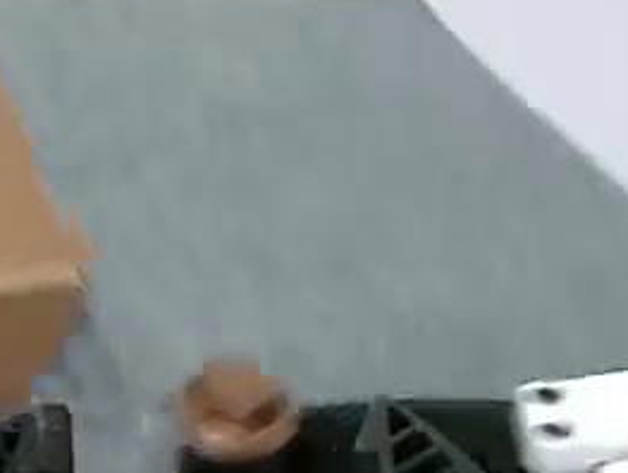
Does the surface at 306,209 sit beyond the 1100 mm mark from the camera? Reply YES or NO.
NO
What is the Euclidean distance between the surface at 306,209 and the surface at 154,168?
approx 83 mm
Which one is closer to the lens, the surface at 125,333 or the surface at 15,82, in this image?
The surface at 125,333 is closest.
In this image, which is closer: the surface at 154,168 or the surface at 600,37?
It looks like the surface at 154,168 is nearer.
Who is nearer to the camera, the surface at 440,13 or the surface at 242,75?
The surface at 242,75 is closer.
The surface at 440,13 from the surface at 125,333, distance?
423 mm or so.
